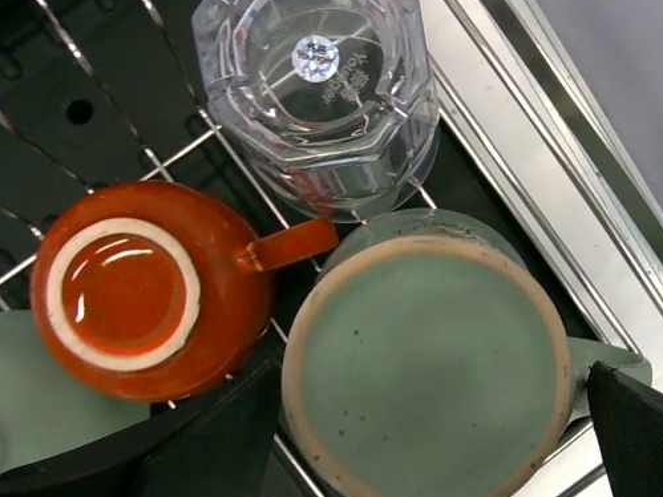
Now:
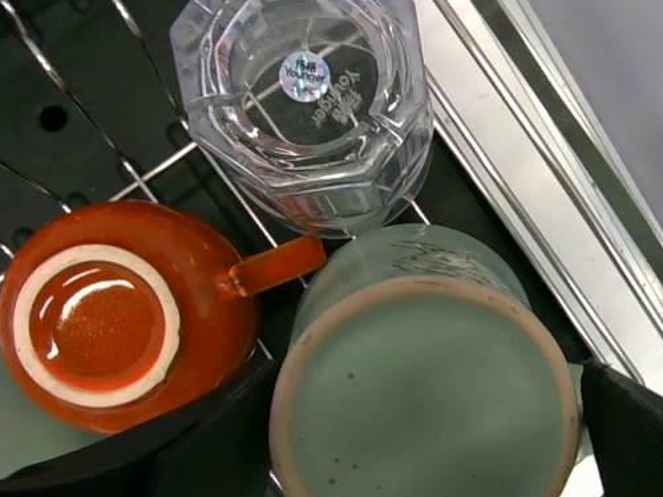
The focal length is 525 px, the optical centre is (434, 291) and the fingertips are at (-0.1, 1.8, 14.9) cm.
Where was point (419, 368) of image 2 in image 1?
[420, 324]
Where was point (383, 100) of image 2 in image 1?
[388, 80]
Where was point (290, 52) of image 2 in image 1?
[302, 38]
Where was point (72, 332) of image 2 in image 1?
[100, 300]
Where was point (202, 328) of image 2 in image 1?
[220, 299]
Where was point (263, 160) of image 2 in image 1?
[277, 136]
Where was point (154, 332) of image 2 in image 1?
[176, 301]
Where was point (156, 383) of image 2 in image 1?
[175, 350]
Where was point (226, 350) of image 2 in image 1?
[242, 323]
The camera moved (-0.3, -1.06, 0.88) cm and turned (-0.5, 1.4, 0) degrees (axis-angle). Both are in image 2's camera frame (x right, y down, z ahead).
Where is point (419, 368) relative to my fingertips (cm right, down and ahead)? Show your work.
Match in image 1: (420, 324)
Lens distortion: small
Without the rotation = (420, 324) rotated by (0.5, -1.4, 0) degrees = (407, 319)
Disparity in y = 319 - 368 = -49 px
Pixels from centre = 319 - 291 = 28 px
Depth = (focal length * move down - pixels from centre * move ahead) / disparity = (525 * (-1.06) - 28 * 0.88) / (-49) = (-556.5 - 24.64) / (-49) = -581.14 / (-49) = 11.9 cm
Right of the camera = (x - centre x) * depth / focal length = (419 - 434) * 11.9 / 525 = -0.3 cm
Down from the camera = (y - centre y) * depth / focal length = (368 - 291) * 11.9 / 525 = 1.7 cm
From the fingertips = (right, down, depth) - fingertips = (-0.3, 1.7, 11.9) - (-0.1, 1.8, 14.9) = (-0.2, -0.1, -3.0) cm
Is that point where the fingertips would close? no
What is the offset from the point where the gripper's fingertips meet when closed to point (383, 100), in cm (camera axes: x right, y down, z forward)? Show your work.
Match in image 1: (388, 80)
Lens distortion: small
Without the rotation = (388, 80) rotated by (0.5, -1.4, 0) degrees = (375, 74)
Disparity in y = 74 - 100 = -26 px
Pixels from centre = 74 - 291 = -217 px
Depth = (focal length * move down - pixels from centre * move ahead) / disparity = (525 * (-1.06) - (-217) * 0.88) / (-26) = (-556.5 - (-190.96)) / (-26) = -365.54 / (-26) = 14.1 cm
Right of the camera = (x - centre x) * depth / focal length = (383 - 434) * 14.1 / 525 = -1.4 cm
Down from the camera = (y - centre y) * depth / focal length = (100 - 291) * 14.1 / 525 = -5.1 cm
From the fingertips = (right, down, depth) - fingertips = (-1.4, -5.1, 14.1) - (-0.1, 1.8, 14.9) = (-1.3, -6.9, -0.8) cm
Is that point where the fingertips would close? no
